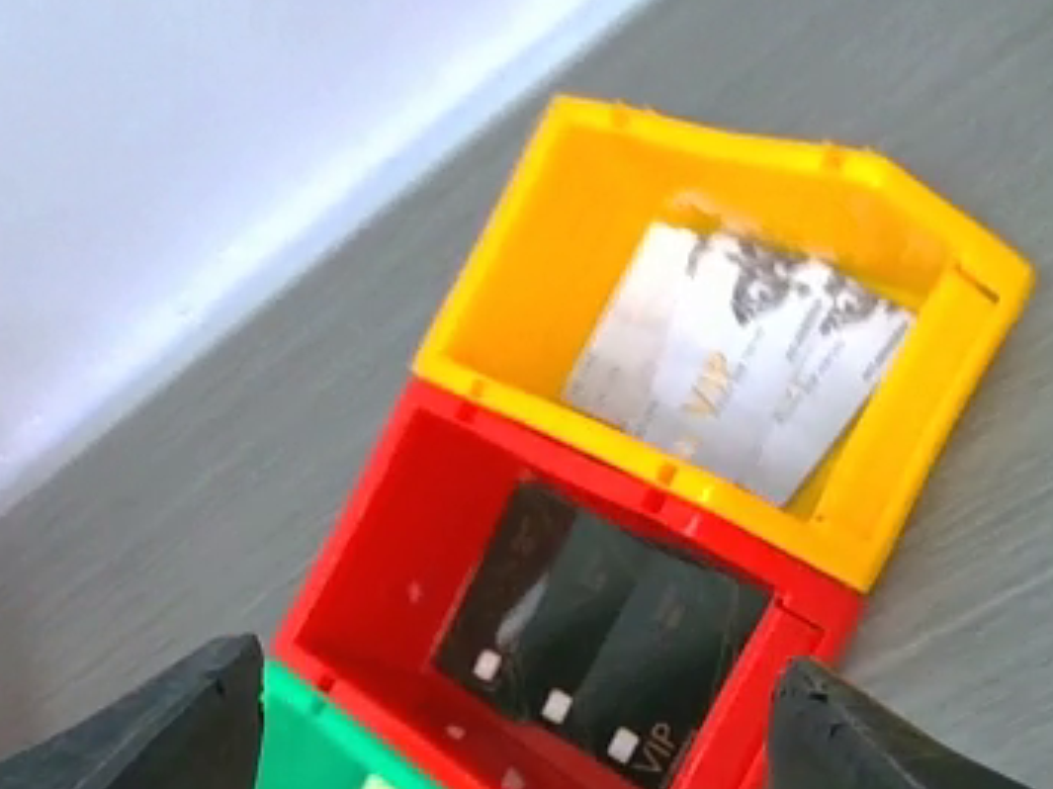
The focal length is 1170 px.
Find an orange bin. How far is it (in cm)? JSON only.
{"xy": [505, 244], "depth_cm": 43.5}
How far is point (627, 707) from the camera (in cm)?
43.5
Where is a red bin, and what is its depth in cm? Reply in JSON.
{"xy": [360, 535], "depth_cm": 44.0}
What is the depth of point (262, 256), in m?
0.635
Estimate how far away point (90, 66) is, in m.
0.529
